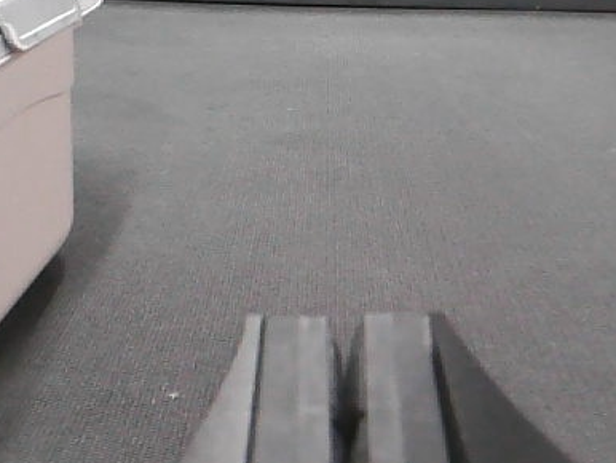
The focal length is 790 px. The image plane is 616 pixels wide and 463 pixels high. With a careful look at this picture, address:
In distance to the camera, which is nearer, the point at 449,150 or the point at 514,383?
the point at 514,383

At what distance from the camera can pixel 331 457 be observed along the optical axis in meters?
0.085

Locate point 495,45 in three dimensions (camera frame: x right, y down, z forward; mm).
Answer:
(204, -202, 837)

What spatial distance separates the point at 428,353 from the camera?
0.335 ft

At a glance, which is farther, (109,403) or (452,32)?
(452,32)

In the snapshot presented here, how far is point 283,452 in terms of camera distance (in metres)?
0.086

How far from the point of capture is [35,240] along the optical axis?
384 millimetres

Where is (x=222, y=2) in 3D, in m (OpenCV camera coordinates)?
(-0.111, -0.297, 1.005)

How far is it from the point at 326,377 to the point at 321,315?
0.288 m

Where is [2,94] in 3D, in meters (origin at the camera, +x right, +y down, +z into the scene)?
(-0.123, -0.055, 0.320)

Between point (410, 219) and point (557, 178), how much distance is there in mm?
122

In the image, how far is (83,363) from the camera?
35.1 centimetres

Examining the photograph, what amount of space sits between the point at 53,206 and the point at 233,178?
5.85 inches

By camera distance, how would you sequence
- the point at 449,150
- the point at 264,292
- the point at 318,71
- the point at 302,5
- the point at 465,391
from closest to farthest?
the point at 465,391 → the point at 264,292 → the point at 449,150 → the point at 318,71 → the point at 302,5

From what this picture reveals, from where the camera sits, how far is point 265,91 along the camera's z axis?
0.689 meters

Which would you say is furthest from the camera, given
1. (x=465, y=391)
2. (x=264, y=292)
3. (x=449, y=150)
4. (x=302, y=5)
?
(x=302, y=5)

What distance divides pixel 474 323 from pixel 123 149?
30.5 centimetres

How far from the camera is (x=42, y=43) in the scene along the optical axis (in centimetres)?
34.8

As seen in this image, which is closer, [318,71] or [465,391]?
[465,391]

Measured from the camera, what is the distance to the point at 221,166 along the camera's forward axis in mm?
541

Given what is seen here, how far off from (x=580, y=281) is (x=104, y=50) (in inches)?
22.28

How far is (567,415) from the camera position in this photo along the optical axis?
32.5 cm

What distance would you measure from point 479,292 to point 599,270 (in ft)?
0.231
